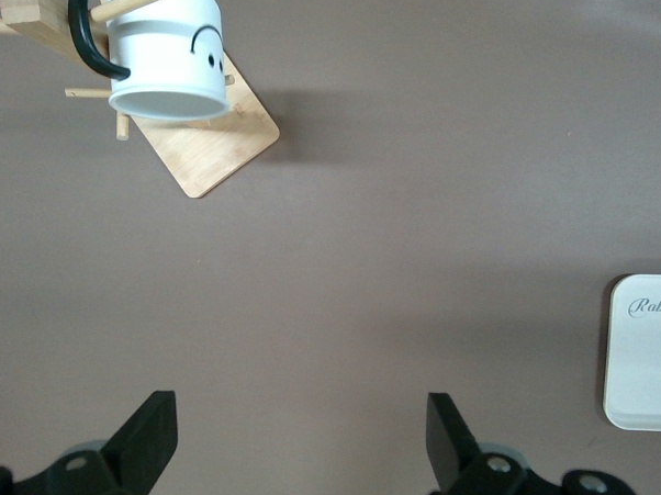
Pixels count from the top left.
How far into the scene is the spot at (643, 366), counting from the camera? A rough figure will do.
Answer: Around 59 cm
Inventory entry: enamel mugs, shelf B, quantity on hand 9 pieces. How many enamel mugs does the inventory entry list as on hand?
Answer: 9 pieces
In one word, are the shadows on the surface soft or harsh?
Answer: Soft
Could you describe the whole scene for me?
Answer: A plain grey-brown surface fills most of the view, with a white mug that has a dark handle and a simple face hanging on a wooden stand at the upper left. A white, rounded-corner object with cursive lettering is partly visible at the right edge. Two black gripper fingers reach in from the bottom.
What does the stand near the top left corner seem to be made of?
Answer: Light-colored wood
